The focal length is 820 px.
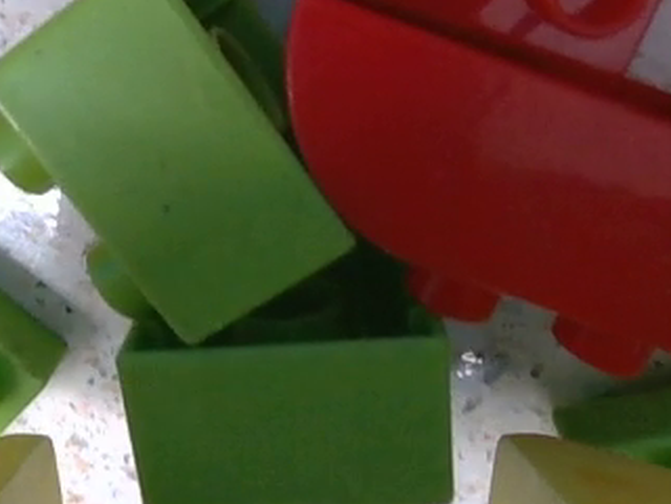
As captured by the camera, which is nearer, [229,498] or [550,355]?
[229,498]

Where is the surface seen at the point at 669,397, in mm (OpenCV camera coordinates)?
(42, 18, 110)

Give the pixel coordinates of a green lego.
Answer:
(290,425)

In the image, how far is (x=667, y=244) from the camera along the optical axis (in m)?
0.073

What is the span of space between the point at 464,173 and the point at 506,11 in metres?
0.016

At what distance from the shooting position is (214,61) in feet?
0.219

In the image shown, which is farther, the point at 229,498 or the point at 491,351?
the point at 491,351

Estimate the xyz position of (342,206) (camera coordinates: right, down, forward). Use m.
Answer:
(0.001, -0.004, 0.072)

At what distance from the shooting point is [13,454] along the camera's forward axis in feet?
0.272

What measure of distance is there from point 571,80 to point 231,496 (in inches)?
2.04

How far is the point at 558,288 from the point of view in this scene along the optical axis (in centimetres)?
7.5

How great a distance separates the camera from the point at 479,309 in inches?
3.16

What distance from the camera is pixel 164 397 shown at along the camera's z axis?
81 mm

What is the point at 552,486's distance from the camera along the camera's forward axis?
80 mm

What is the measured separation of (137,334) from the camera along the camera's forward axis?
8.2 cm
